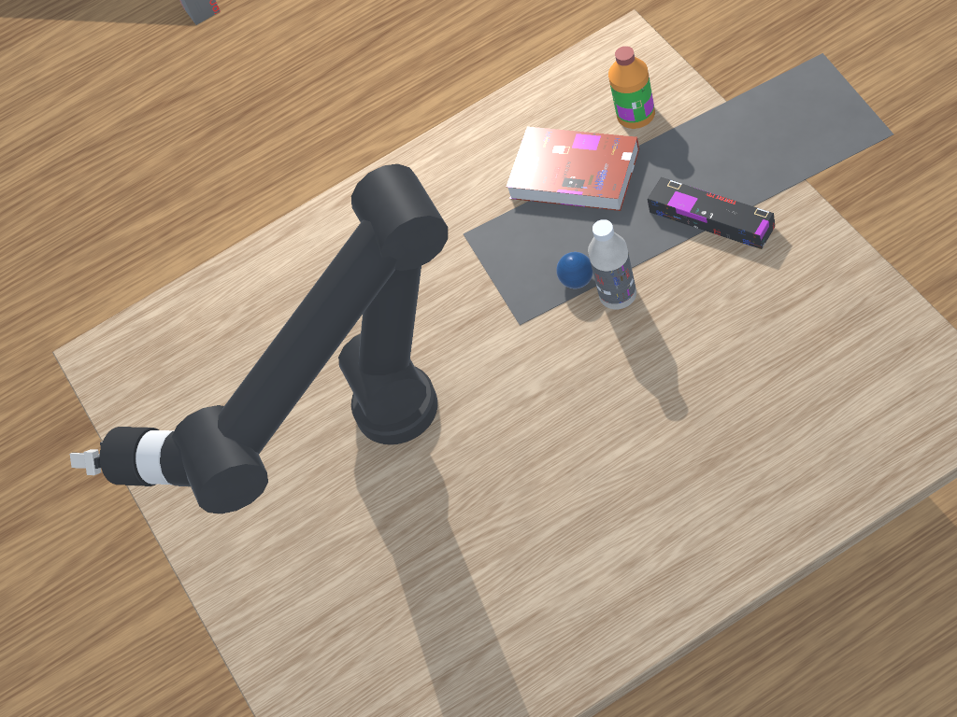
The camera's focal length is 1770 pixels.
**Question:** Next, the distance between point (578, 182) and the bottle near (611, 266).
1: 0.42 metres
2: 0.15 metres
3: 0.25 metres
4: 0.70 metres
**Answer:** 3

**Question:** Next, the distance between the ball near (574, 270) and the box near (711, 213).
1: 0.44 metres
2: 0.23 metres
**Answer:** 2

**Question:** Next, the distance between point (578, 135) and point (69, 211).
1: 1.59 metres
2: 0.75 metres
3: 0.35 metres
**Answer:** 1

